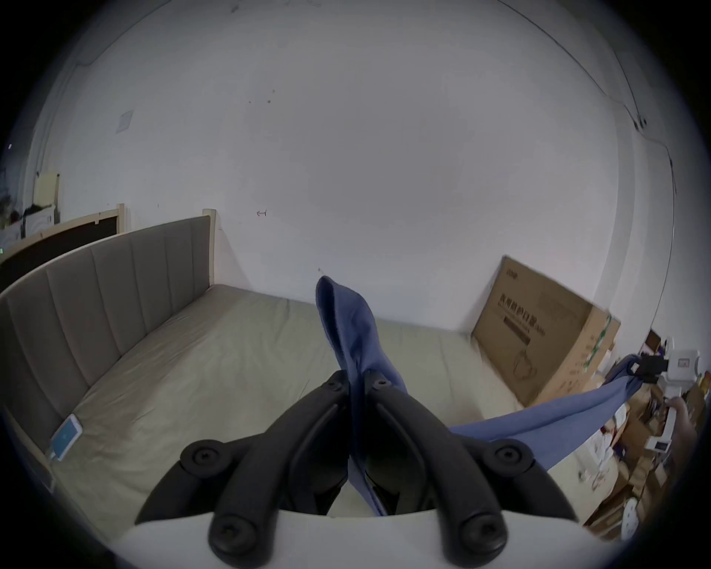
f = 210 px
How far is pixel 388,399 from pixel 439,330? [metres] 1.112
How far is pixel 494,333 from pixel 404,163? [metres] 0.958
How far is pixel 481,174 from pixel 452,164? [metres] 0.166
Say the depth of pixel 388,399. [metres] 0.078
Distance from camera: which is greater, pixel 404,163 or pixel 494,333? pixel 494,333
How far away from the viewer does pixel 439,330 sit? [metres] 1.078
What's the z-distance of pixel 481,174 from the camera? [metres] 0.818
